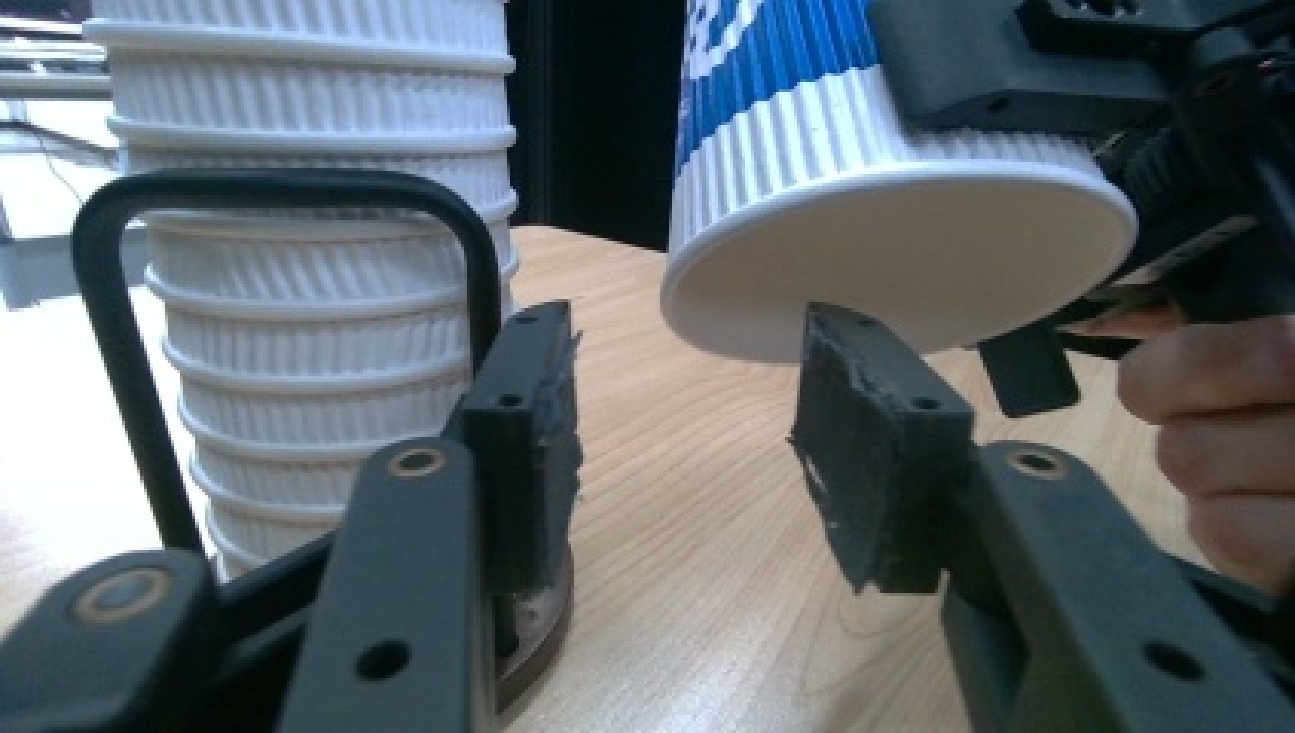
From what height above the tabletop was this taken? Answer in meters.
The camera is at 0.145 m.
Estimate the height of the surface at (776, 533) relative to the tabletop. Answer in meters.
It's 0.000 m up.
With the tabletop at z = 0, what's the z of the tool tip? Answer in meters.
The tips are 0.100 m up.
